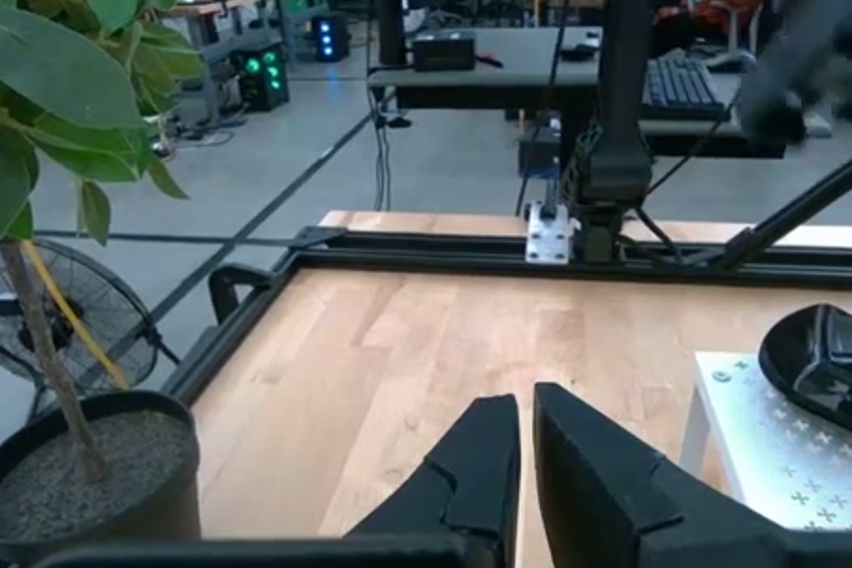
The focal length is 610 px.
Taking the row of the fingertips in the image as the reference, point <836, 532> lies below it.
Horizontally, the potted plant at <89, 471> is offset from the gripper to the left.
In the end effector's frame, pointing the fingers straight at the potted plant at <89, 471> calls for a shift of 231 mm left and 164 mm down.
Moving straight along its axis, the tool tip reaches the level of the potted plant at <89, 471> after 205 mm.
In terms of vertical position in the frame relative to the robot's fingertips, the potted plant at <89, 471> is further down.
